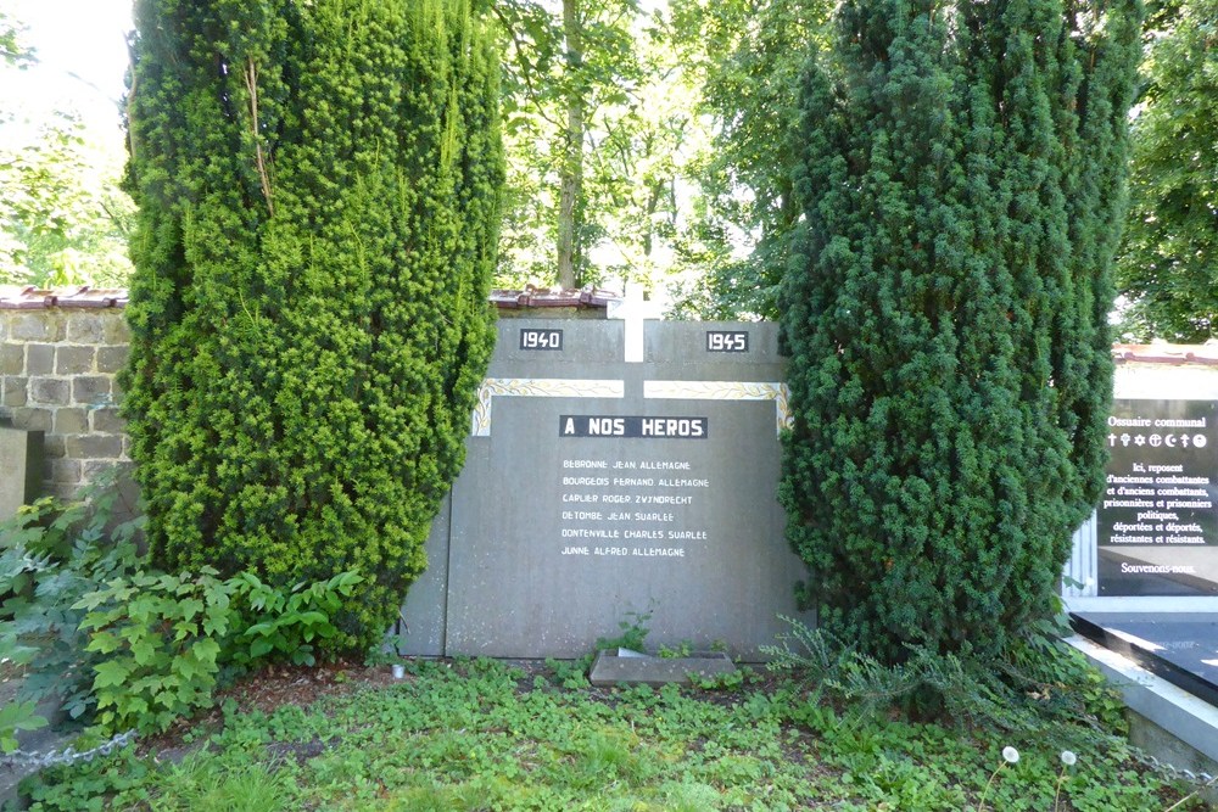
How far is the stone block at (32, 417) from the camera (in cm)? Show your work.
Edge pixels: (9, 416), (51, 421)
True size ≈ 31.2 cm
Apparent size = √((51 − 9)² + (421 − 416)²) = 42 px
Focal length ≈ 770 px
Distance = focal length × true size / apparent size = 770 × 31.2 / 42 = 572.0 cm
